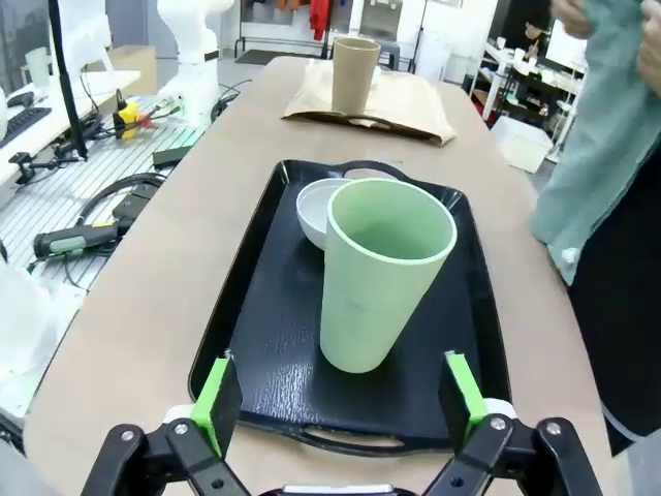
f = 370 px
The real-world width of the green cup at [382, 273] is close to 0.074 meters.
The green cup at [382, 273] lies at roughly 0.219 meters from the camera.
